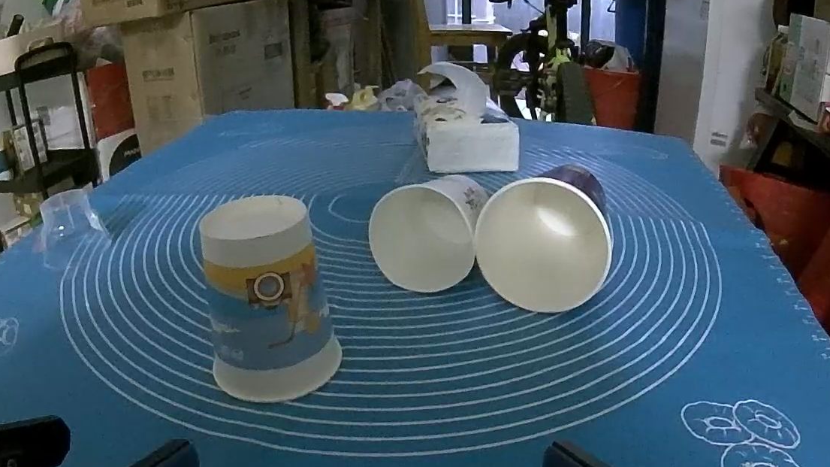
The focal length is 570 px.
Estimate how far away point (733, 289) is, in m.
0.35
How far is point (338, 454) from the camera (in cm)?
24.7
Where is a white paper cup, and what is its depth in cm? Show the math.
Location: (430, 237)
Opposite edges: (412, 291), (434, 179)
Apparent size = √((434 - 412)² + (291 - 179)²) = 114 px
Actual size ≈ 7.2 cm
Depth = focal length × actual size / apparent size = 570 × 7.2 / 114 = 36.0 cm
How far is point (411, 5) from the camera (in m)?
2.09
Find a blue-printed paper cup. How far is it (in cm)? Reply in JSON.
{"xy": [267, 301], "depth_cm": 25.3}
